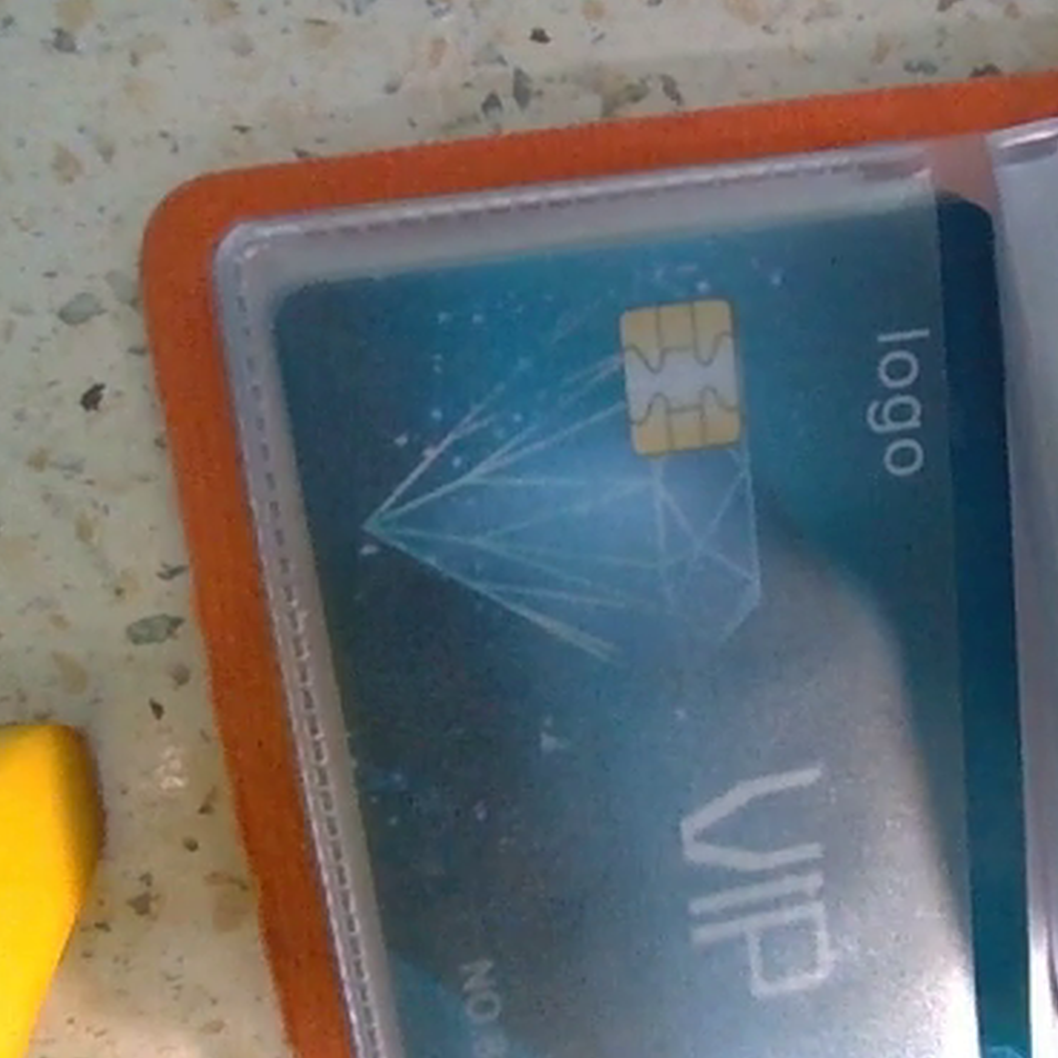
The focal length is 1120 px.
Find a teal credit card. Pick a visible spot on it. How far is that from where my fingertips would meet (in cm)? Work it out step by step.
Where the fingertips would meet: at (640, 789), depth ~ 9.3 cm
Teal credit card: at (655, 497), depth ~ 8.7 cm
Forward = object depth - fingertip depth = 8.7 - 9.3 = -0.6 cm
Right of the fingertips ~ 0.1 cm
Down from the fingertips ~ -2.5 cm
Distance = sqrt(forward**2 + right**2 + down**2) = sqrt((-0.6)**2 + 0.1**2 + (-2.5)**2) = 2.6 cm
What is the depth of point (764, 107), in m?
0.093
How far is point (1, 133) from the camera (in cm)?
8.5
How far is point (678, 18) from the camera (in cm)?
9.1
